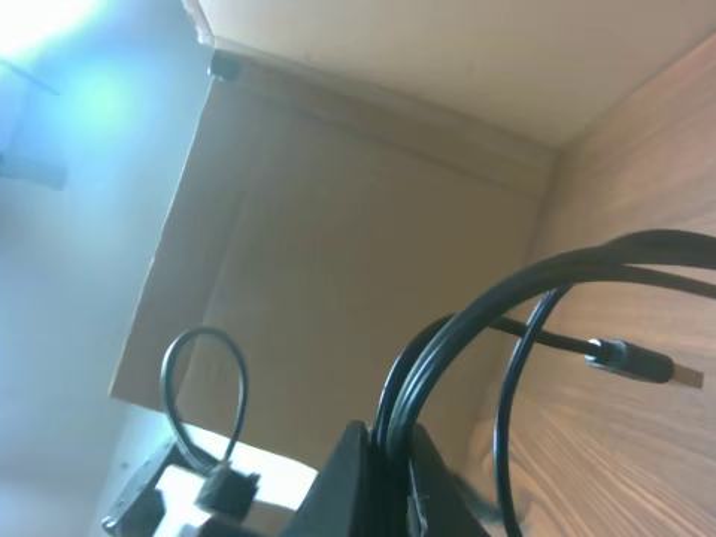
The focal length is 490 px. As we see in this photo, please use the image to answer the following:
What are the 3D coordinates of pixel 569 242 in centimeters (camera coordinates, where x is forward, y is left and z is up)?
(78.2, -35.2, 4.3)

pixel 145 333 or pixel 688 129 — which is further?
pixel 145 333

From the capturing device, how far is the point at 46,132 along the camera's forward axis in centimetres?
242.9

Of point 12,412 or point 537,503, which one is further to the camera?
point 12,412

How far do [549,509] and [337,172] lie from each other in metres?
0.71

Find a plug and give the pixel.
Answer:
(643,363)

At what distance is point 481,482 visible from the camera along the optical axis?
0.82m

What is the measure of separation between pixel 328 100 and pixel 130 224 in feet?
5.67

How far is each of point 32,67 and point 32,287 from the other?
3.452 feet

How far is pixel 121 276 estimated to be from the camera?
7.835ft

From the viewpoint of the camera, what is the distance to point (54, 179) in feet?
7.94

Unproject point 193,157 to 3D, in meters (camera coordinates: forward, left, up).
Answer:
(1.039, 0.344, 0.234)

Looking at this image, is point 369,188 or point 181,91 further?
point 181,91

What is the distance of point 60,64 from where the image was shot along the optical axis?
243.7cm

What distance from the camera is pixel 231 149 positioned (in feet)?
3.38

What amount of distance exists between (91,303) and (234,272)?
1.72 meters

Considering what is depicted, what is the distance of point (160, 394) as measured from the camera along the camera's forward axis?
3.413 feet

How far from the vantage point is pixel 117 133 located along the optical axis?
2.41 meters
